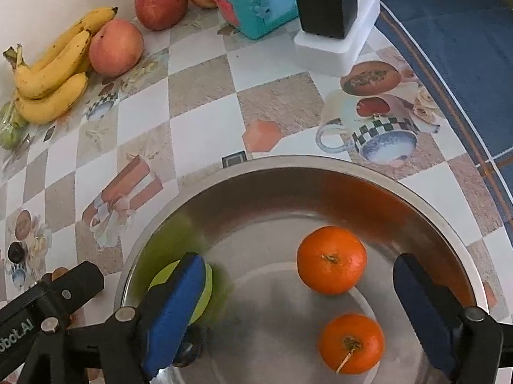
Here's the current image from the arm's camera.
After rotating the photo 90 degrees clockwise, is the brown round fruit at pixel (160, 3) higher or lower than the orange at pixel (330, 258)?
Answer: Higher
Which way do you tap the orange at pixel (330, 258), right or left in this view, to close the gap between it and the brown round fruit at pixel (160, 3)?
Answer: Left
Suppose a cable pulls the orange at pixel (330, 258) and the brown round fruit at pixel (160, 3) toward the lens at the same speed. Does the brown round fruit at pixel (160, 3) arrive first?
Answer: No
